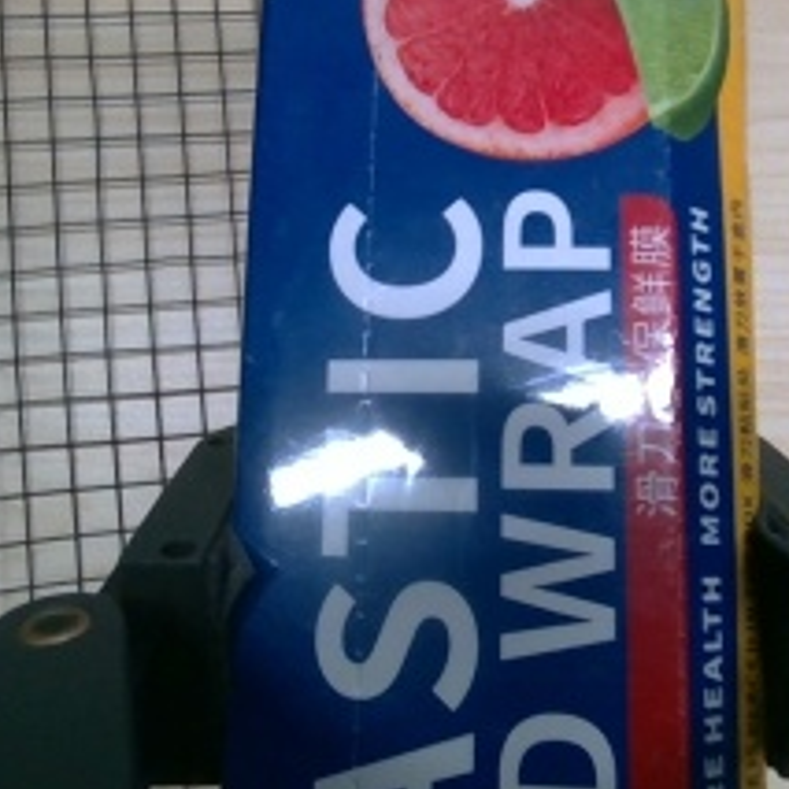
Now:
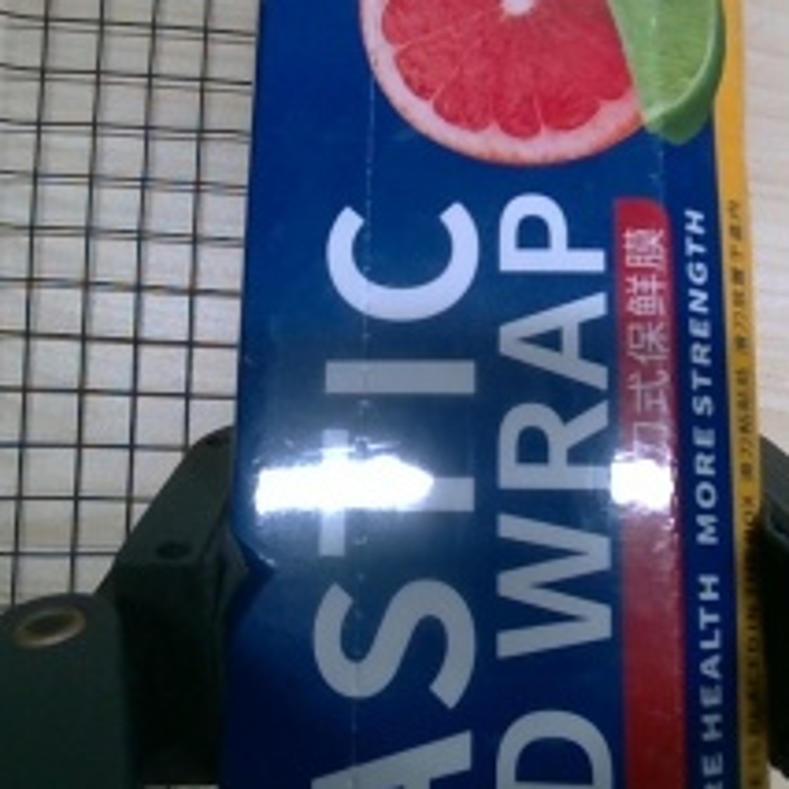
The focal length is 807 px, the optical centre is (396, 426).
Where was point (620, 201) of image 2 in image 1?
moved
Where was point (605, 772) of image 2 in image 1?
moved
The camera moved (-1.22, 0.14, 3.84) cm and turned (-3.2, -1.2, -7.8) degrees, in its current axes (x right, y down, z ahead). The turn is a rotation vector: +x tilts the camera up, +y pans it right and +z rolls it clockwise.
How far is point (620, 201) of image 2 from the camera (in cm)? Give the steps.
Match in image 1: it moved, so can't triangulate
Estimated depth ≈ 7.6 cm
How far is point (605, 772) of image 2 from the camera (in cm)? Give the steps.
Match in image 1: it moved, so can't triangulate
Estimated depth ≈ 6.8 cm
